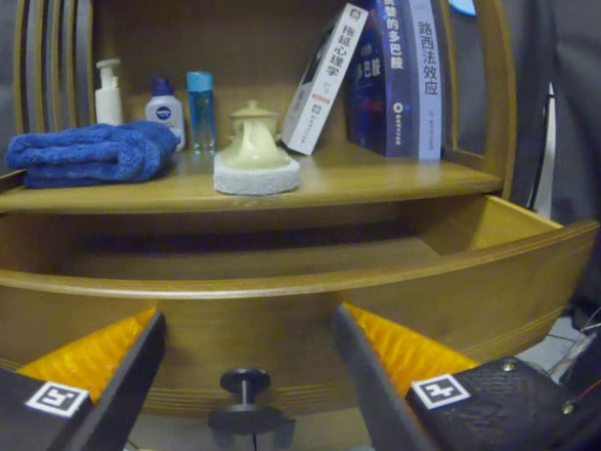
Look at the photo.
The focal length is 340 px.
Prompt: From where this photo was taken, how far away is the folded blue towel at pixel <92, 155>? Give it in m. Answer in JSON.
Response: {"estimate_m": 0.266}

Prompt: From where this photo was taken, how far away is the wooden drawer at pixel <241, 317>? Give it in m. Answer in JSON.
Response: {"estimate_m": 0.146}

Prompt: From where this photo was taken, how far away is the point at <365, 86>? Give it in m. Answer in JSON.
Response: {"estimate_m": 0.435}

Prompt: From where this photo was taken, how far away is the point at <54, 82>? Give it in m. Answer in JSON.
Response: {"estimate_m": 0.328}

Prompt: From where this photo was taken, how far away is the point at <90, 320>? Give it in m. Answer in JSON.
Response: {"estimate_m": 0.136}

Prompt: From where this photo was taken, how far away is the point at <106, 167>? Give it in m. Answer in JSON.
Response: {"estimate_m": 0.281}

